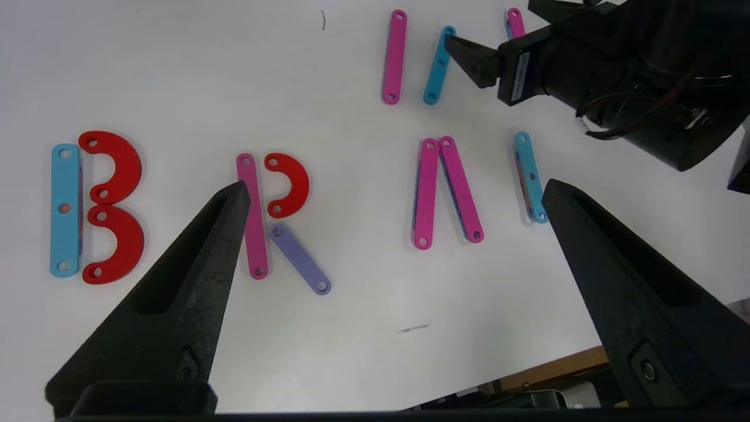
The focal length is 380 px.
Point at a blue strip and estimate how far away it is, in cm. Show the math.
Pixel: (66, 156)
Opposite edges: (65, 277), (66, 144)
Size in pixels = sqrt((66 - 65)^2 + (277 - 144)^2) = 133 px
True size ≈ 12.1 cm
Depth = focal length * true size / size in pixels = 380 * 12.1 / 133 = 34.6 cm
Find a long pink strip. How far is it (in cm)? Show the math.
Pixel: (428, 160)
Opposite edges: (421, 249), (430, 138)
Size in pixels = sqrt((430 - 421)^2 + (249 - 138)^2) = 111 px
True size ≈ 13.2 cm
Depth = focal length * true size / size in pixels = 380 * 13.2 / 111 = 45.2 cm
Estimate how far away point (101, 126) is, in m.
0.364
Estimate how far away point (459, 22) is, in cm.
51.0
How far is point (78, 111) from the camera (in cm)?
36.1
